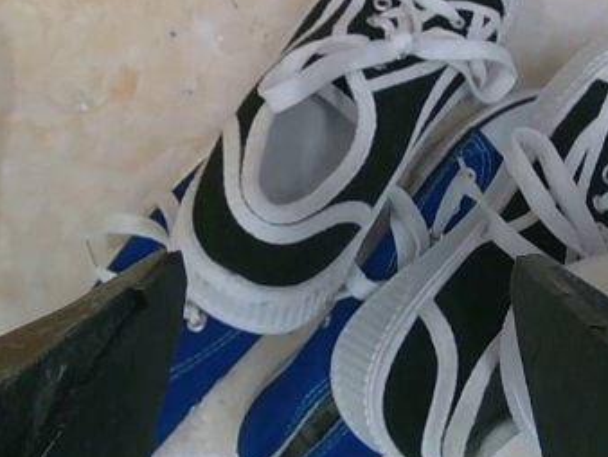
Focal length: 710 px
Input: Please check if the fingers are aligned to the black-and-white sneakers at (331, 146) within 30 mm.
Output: No.
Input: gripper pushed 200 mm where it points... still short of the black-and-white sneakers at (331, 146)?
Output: No.
